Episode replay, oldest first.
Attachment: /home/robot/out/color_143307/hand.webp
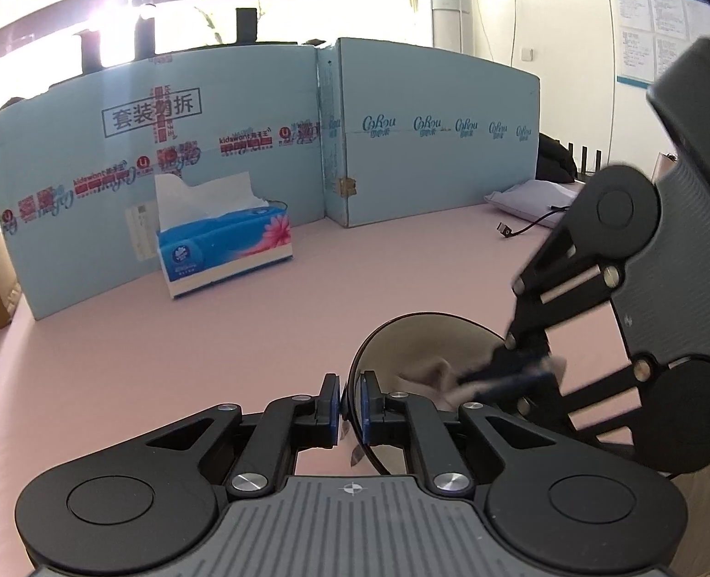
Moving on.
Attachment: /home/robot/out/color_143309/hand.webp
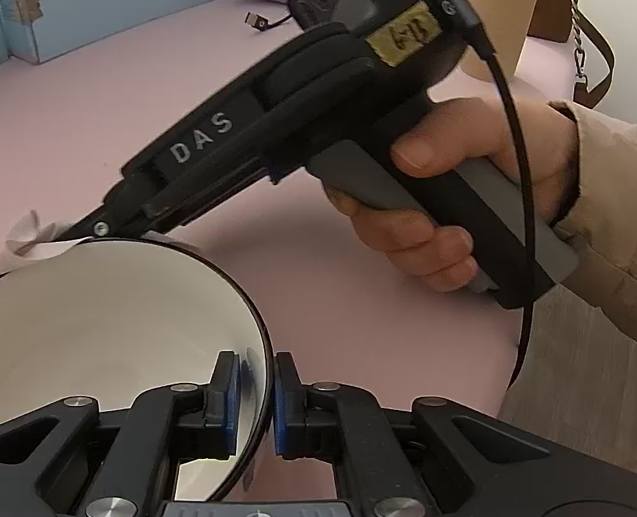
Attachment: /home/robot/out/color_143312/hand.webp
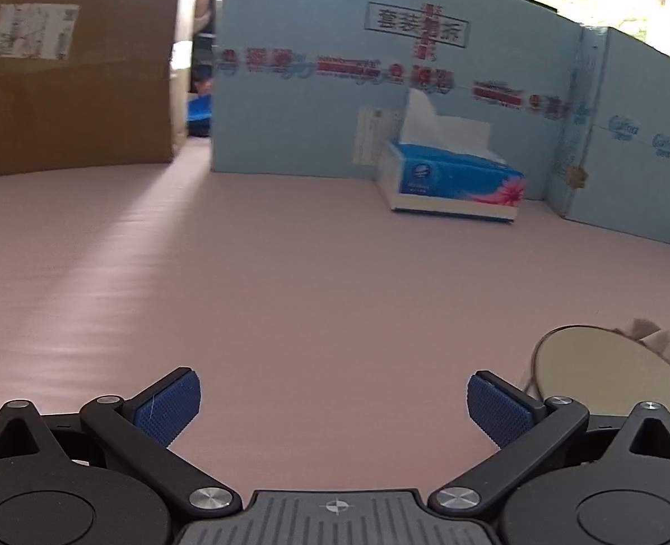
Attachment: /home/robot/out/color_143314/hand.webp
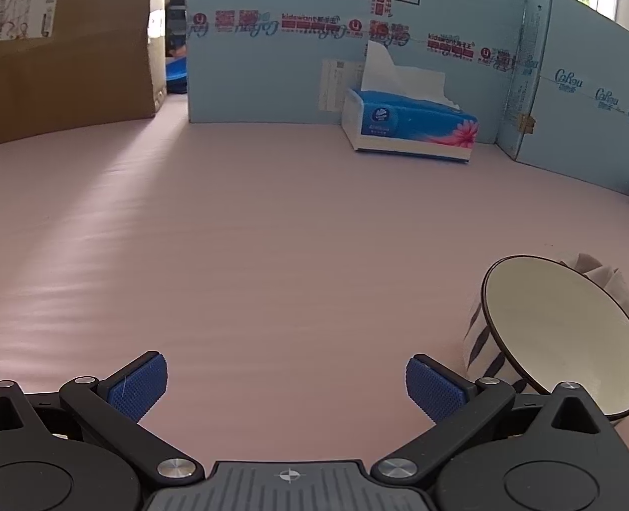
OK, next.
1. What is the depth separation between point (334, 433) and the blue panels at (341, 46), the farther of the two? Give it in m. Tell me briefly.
Just about 0.282 m.
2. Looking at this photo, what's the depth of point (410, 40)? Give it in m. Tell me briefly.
Somewhere near 0.442 m.
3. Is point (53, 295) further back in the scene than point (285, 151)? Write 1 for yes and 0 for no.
0
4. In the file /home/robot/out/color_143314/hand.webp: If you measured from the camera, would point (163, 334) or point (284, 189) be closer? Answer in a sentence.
That's point (163, 334).
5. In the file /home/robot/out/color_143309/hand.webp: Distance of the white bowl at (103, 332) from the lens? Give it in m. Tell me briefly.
0.163 m from the camera.
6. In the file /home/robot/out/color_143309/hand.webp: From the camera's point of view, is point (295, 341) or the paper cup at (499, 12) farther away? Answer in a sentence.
I think the paper cup at (499, 12).
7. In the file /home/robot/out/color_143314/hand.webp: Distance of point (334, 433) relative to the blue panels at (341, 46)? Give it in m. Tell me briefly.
~0.457 m
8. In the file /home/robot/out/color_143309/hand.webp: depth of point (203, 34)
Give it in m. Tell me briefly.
0.464 m or so.
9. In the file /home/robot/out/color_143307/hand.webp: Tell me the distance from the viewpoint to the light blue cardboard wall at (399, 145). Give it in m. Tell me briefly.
Around 0.487 m.
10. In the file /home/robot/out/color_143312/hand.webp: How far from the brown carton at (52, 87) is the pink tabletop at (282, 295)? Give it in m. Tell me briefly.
Around 0.445 m.
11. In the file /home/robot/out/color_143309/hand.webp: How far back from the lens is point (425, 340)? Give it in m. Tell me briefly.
About 0.207 m from the camera.
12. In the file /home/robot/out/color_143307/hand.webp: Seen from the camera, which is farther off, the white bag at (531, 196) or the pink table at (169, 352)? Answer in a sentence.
I think the white bag.
